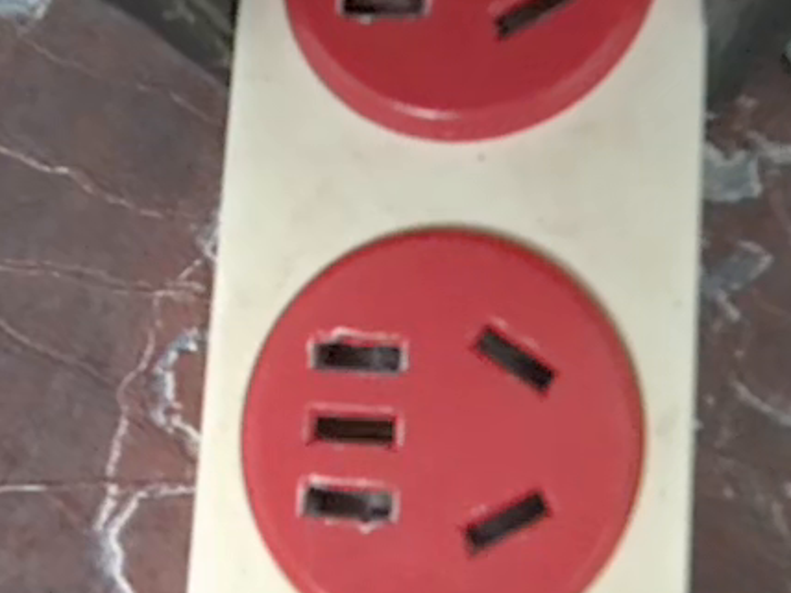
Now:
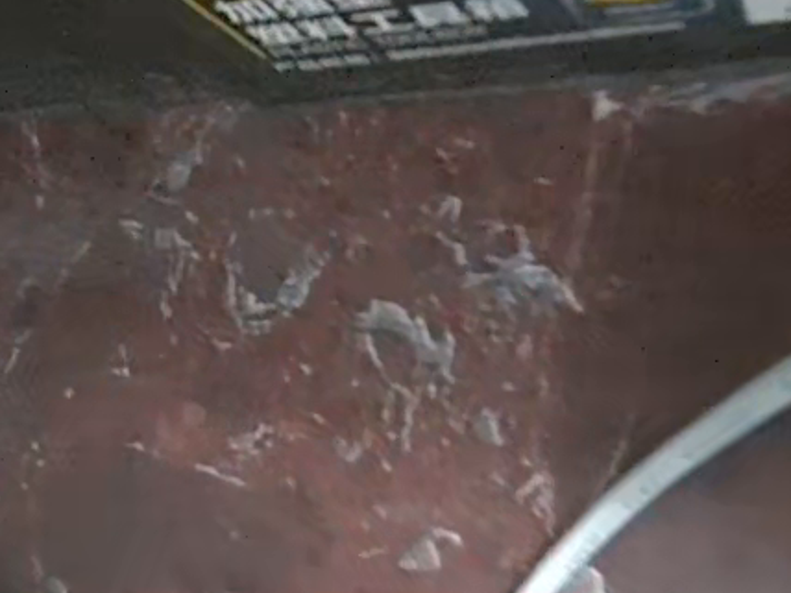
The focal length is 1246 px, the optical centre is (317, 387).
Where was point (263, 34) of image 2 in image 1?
out of view
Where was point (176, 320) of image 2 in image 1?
out of view
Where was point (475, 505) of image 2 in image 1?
out of view
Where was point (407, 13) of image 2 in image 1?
out of view
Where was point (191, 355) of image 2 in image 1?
out of view
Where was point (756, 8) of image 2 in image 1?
out of view
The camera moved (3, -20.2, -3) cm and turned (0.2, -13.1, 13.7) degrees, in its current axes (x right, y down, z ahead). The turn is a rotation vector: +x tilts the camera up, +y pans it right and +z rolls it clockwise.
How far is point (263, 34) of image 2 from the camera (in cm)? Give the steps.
In image 1: out of view, so can't triangulate
Depth by eye ≈ 15.4 cm
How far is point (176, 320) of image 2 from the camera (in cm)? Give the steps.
In image 1: out of view, so can't triangulate
Depth by eye ≈ 20.9 cm
